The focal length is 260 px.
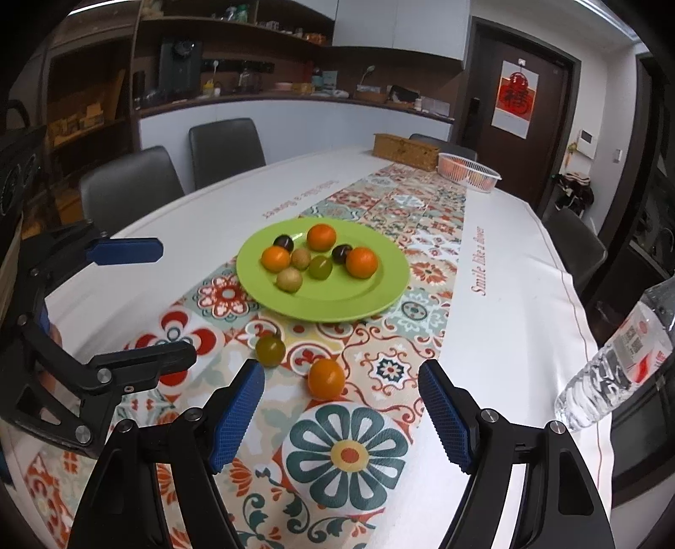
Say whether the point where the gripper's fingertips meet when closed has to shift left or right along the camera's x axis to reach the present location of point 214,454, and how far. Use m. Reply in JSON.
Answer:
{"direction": "left", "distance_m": 0.040}

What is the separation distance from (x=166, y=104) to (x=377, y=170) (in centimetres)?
87.8

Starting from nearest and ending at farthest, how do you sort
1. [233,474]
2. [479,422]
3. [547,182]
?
[479,422] < [233,474] < [547,182]

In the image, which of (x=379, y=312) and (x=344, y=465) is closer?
(x=344, y=465)

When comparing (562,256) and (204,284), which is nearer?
(204,284)

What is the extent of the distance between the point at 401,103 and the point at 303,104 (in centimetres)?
80.1

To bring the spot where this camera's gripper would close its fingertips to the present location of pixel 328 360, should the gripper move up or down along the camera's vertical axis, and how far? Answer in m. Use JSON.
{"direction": "down", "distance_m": 0.021}

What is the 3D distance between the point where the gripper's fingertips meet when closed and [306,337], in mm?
131

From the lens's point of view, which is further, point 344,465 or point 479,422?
point 344,465

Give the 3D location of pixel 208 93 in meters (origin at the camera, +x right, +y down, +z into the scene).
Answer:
(-0.766, -1.134, 1.021)

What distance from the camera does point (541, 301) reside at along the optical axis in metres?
0.35

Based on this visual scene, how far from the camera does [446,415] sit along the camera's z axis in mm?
83

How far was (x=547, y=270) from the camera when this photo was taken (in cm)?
43.5

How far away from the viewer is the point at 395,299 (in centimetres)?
27.8

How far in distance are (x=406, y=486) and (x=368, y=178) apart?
0.71m

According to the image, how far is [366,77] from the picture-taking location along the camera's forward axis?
1.66m

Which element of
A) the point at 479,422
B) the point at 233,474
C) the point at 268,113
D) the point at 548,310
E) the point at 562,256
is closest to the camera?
the point at 479,422

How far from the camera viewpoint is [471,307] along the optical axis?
31.5 cm

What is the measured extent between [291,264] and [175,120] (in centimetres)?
97.1

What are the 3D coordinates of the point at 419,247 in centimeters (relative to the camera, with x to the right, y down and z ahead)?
(13.0, -7.2, 41.5)

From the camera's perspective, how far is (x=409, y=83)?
5.129 feet

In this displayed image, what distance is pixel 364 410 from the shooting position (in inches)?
7.90

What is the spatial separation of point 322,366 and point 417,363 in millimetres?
99

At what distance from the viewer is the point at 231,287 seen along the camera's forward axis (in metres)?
0.29

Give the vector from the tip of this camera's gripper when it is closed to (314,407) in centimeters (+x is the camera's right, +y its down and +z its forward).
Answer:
(-2.3, 6.0, 7.0)

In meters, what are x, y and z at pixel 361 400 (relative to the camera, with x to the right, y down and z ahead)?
(0.017, 0.094, 0.208)

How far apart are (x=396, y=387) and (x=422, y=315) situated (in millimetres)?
104
